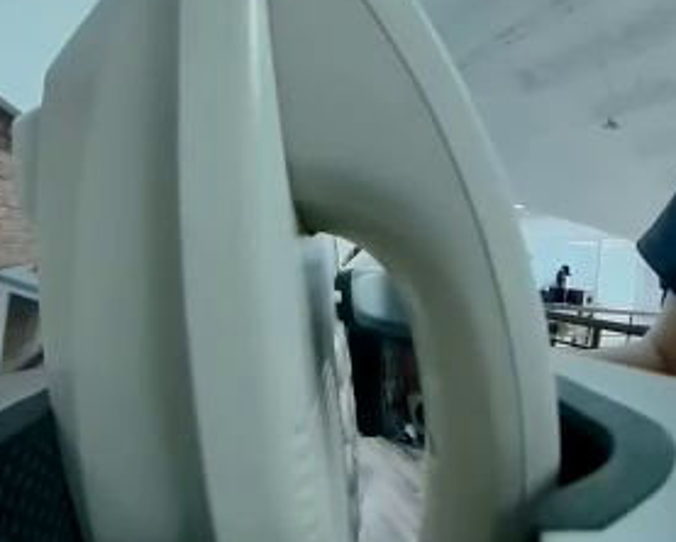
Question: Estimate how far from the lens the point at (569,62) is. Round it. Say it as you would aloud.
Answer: Two hundred eighty-nine centimetres.

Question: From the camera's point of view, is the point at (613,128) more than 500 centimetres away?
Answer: No.

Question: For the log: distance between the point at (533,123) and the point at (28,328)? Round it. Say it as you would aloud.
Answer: Five hundred six centimetres.

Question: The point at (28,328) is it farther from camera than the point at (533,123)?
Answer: No.

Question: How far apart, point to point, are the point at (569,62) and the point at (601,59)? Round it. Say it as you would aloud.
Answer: Thirty-one centimetres.

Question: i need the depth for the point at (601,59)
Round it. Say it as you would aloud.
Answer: Two hundred seventy-three centimetres.

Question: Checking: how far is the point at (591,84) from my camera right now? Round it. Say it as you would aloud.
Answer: Three hundred four centimetres.

